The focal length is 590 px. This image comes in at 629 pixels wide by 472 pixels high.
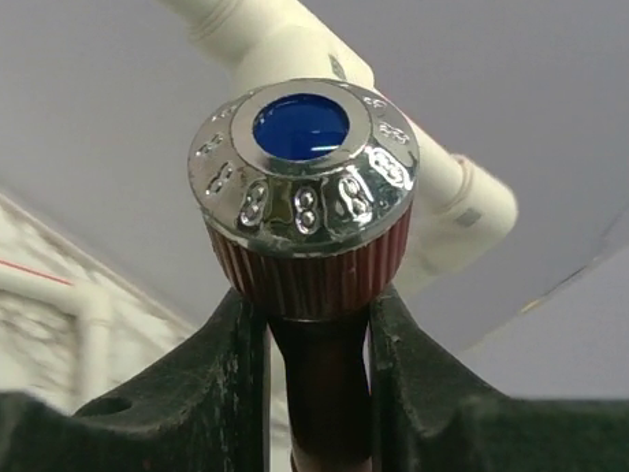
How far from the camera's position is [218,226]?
0.100m

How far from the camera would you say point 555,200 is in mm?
582

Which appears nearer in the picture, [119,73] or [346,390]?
[346,390]

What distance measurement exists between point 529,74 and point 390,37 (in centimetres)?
13.0

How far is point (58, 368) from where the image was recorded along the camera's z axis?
519 mm

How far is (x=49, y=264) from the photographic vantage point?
0.582m

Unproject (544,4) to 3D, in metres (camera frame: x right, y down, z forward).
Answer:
(0.193, -0.193, 0.478)

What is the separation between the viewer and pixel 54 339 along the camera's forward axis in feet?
1.747

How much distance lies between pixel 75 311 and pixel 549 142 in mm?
466

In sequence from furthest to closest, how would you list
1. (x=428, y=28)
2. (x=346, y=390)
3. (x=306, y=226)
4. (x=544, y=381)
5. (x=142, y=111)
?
(x=544, y=381) > (x=142, y=111) > (x=428, y=28) > (x=346, y=390) > (x=306, y=226)

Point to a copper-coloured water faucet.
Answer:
(323, 387)

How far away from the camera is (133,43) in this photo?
1.669ft

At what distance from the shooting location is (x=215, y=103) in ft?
1.755

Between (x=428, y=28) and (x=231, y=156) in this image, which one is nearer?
(x=231, y=156)

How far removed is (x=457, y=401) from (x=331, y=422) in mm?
59

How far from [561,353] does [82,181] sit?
508 mm

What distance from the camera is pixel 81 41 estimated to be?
1.674 ft

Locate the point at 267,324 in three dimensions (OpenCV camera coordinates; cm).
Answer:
(-0.9, 1.7, 11.5)
